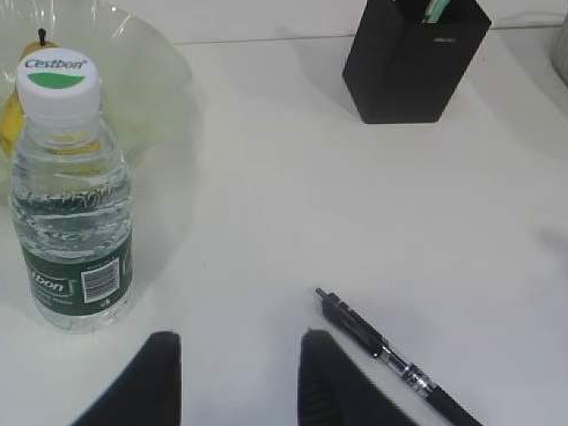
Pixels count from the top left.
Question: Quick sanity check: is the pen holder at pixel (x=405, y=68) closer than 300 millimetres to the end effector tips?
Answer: No

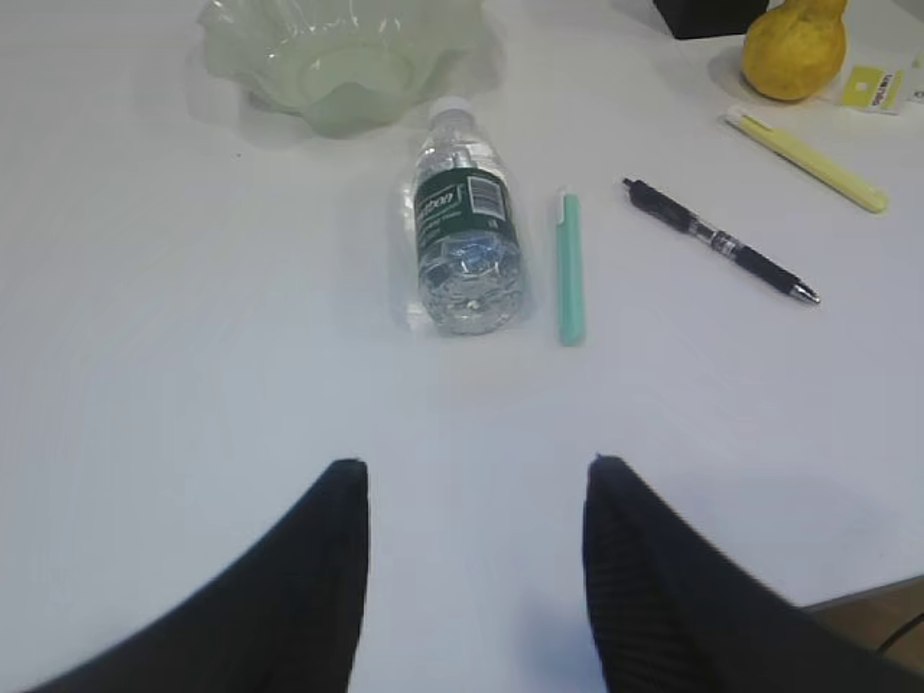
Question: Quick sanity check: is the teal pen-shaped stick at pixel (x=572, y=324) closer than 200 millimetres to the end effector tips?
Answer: No

